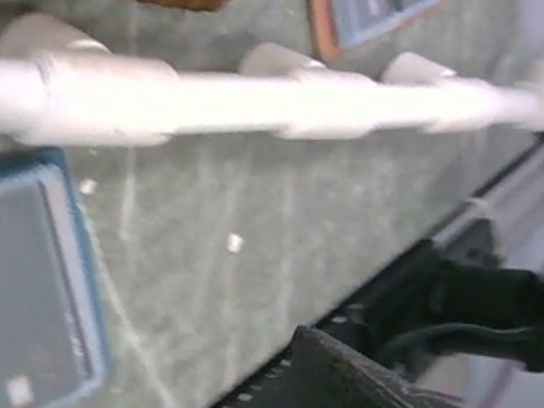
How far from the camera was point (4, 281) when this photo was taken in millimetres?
277

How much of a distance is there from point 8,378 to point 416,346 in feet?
1.120

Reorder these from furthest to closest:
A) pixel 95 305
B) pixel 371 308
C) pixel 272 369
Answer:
pixel 371 308
pixel 272 369
pixel 95 305

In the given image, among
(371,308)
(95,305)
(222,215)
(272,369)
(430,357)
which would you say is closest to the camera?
(95,305)

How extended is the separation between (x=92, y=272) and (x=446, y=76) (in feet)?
0.873

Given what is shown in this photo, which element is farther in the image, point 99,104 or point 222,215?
point 222,215

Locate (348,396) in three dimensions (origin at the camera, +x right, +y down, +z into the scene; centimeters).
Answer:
(1.1, 2.9, 11.9)

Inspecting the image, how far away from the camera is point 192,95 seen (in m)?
0.303

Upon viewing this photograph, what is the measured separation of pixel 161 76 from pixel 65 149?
6.5cm

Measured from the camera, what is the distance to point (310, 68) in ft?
1.263

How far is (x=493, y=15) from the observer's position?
68.7 cm

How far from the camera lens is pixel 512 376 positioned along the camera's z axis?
0.732m

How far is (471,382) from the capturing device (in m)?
0.660

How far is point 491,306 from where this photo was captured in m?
0.549

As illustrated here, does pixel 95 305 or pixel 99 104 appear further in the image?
pixel 95 305

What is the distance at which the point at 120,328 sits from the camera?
0.351 metres

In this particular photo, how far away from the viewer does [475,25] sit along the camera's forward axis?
659mm

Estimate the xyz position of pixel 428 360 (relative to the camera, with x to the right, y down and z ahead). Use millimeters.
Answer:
(106, 111, 576)

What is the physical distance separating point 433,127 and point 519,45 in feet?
0.919

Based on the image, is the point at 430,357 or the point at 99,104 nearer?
the point at 99,104

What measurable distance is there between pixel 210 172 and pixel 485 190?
34.7 cm

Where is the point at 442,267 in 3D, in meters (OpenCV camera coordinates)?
(0.116, 0.046, 0.586)

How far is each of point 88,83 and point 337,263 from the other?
0.275m
